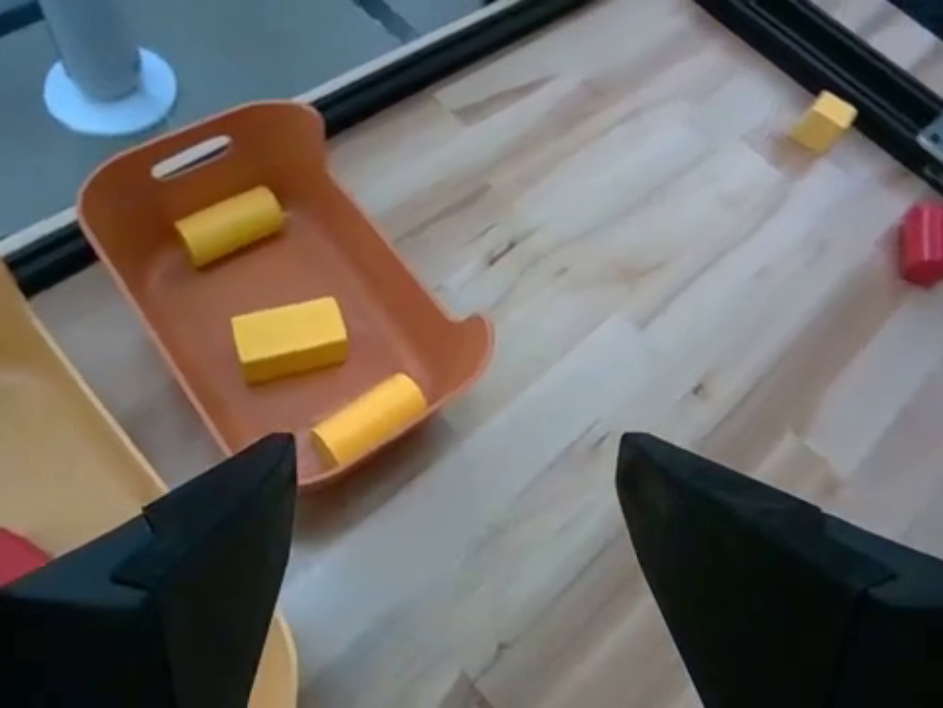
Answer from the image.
[request] If the gripper moved a little to the right in this view, would it get closer to the yellow block near 287,337?
[reply] No
[request] Suppose a camera move to centre the yellow block near 287,337 is too large. Which side of centre will the yellow block near 287,337 end up on, right or left?
[reply] Right
[request] Which side of the small orange bin near 327,256 do I nudge, left or right, so it ends up farther from the middle of the image?
[reply] Right
[request] Would taping a card over the left half of the image leave the small orange bin near 327,256 mostly uncovered?
[reply] No
